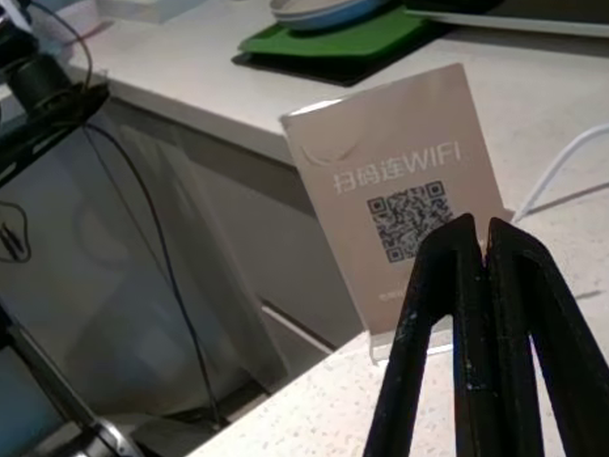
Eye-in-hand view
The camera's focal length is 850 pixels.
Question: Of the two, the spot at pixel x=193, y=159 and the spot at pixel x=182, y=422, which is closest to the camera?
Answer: The spot at pixel x=193, y=159.

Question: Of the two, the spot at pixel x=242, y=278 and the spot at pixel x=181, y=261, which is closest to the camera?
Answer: The spot at pixel x=242, y=278.

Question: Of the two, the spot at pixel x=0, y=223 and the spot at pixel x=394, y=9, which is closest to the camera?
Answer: The spot at pixel x=394, y=9.

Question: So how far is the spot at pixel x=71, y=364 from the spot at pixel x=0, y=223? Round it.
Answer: 0.4 m.

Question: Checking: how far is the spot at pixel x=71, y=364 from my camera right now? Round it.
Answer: 1.7 m.

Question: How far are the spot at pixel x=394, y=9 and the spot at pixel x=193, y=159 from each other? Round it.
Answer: 0.4 m.

